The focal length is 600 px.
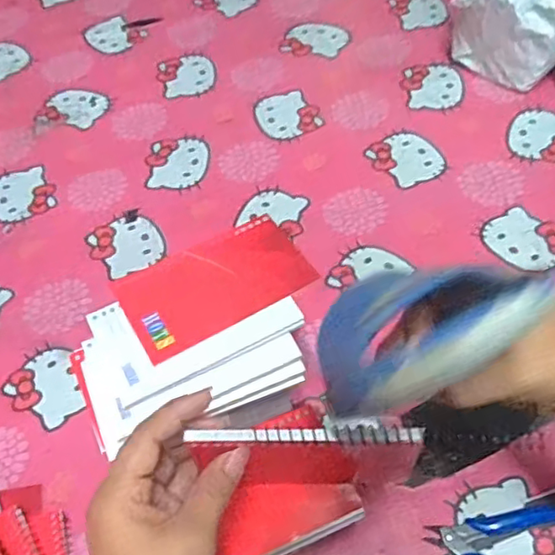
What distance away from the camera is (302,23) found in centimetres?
84.6

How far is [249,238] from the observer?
0.45 metres

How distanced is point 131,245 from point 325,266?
205 millimetres

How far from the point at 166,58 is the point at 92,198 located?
0.793 ft

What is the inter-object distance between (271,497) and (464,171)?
43.0cm

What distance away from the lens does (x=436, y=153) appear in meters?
0.67

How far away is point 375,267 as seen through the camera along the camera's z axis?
1.944 feet

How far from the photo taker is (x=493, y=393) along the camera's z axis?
11.40 inches

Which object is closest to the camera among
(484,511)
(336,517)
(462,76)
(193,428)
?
(193,428)

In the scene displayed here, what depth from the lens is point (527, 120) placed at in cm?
69.5

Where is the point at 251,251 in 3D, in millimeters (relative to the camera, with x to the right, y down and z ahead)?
(-19, -17, 440)

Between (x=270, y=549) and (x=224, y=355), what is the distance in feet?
0.43

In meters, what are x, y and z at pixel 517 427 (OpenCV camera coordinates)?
(0.200, 0.125, 0.482)

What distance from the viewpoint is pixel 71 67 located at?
820mm

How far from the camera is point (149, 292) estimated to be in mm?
427

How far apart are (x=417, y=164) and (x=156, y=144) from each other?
0.985ft

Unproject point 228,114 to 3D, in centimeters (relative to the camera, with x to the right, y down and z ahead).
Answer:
(-5.8, -19.1, 74.3)

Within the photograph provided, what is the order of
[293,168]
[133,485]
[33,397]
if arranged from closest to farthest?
[133,485]
[33,397]
[293,168]

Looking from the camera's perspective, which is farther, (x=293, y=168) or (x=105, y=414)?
(x=293, y=168)

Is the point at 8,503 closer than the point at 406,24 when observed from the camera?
Yes

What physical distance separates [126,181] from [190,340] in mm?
343

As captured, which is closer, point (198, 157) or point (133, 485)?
point (133, 485)

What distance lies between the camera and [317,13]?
2.806 feet
